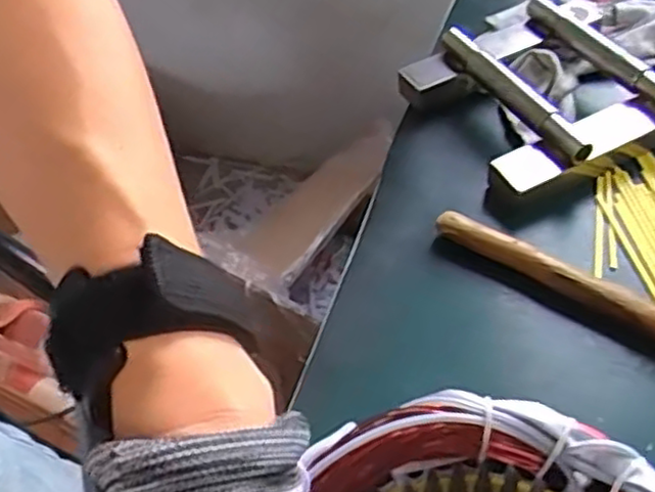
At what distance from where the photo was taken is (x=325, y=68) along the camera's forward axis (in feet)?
5.389

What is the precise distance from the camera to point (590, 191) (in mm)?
540

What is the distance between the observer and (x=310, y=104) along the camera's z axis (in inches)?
66.97

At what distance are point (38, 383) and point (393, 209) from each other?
39.4 centimetres

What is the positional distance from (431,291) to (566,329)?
95 mm

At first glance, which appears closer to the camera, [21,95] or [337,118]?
[21,95]

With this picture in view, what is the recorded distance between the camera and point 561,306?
0.464 meters

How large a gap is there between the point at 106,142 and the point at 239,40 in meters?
1.585

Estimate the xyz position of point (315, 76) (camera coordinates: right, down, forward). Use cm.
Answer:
(-2.9, -40.2, 167.3)

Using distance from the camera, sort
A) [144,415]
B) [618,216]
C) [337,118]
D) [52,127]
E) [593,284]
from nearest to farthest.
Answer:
[144,415] < [52,127] < [593,284] < [618,216] < [337,118]

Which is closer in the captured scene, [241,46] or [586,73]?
[586,73]

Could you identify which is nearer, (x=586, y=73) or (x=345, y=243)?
(x=586, y=73)

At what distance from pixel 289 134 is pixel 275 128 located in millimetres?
44

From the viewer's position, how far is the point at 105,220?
202 mm

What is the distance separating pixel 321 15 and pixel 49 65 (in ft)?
4.723

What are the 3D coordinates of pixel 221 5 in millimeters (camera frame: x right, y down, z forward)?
(-254, -575, 1696)

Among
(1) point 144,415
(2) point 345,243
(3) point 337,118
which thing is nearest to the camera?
(1) point 144,415

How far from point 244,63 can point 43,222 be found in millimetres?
1623

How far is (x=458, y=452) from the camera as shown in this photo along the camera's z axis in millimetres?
241

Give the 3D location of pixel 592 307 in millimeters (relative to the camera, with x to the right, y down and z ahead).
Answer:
(171, 40, 453)

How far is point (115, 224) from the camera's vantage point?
0.662 ft

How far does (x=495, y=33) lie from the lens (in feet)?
2.117

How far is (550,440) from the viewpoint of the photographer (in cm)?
22.6
